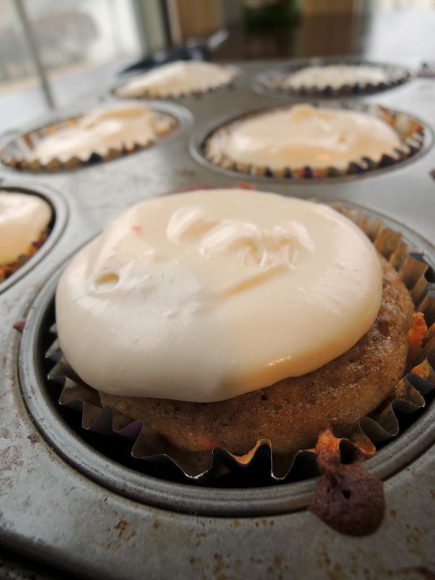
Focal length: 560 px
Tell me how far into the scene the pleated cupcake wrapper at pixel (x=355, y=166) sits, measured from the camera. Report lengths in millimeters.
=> Roughly 155 millimeters.
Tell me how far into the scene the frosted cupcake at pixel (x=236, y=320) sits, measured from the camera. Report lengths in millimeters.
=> Roughly 95 millimeters.
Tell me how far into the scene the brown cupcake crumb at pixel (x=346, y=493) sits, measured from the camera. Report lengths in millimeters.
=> Roughly 84 millimeters.
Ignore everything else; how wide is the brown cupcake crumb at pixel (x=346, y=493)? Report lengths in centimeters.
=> Just about 1.1 centimeters.
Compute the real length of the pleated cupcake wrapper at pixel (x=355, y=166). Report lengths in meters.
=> Around 0.066 meters, longest side.
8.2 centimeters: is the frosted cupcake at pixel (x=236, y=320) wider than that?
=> no
